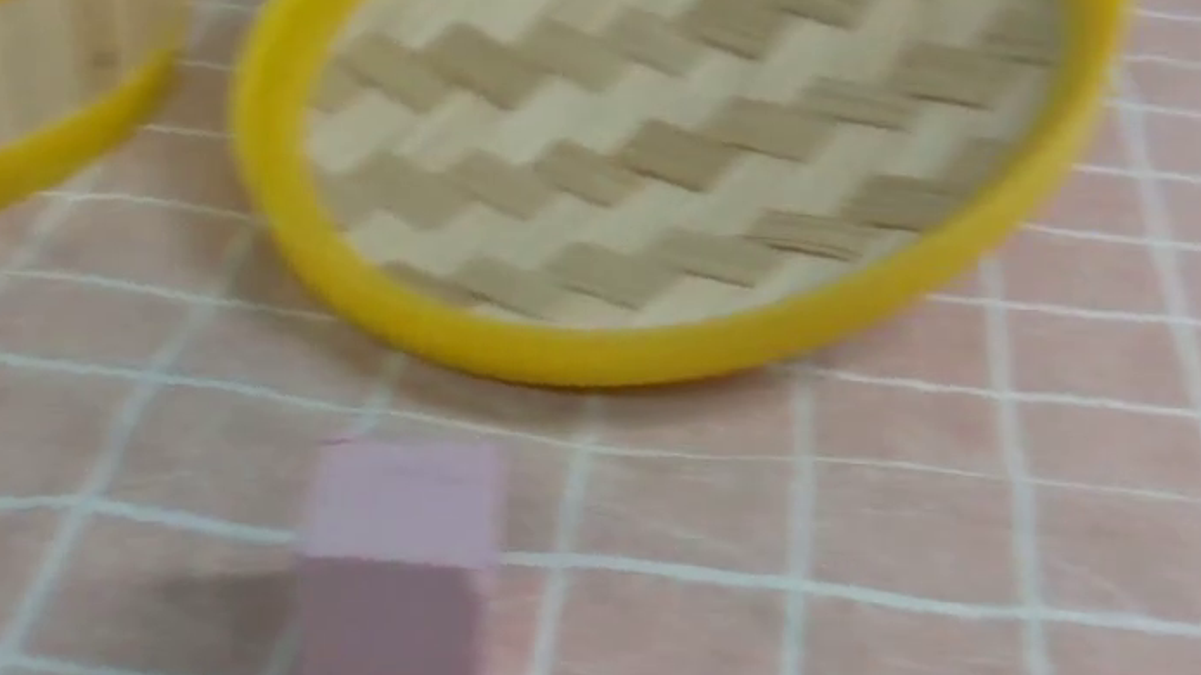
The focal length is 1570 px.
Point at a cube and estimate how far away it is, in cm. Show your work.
Pixel: (409, 495)
Endpoints: (299, 559), (495, 579)
Apparent size = sqrt((495 - 299)**2 + (579 - 559)**2) = 197 px
True size ~ 3.3 cm
Distance = focal length * true size / apparent size = 1570 * 3.3 / 197 = 26.3 cm
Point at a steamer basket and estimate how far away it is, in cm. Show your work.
Pixel: (639, 137)
Endpoints: (239, 147), (1080, 147)
Apparent size = 1080 - 239 = 841 px
True size ~ 20.5 cm
Distance = focal length * true size / apparent size = 1570 * 20.5 / 841 = 38.3 cm
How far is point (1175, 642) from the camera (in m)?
0.310
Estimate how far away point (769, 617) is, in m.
0.307
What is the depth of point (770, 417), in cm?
35.5
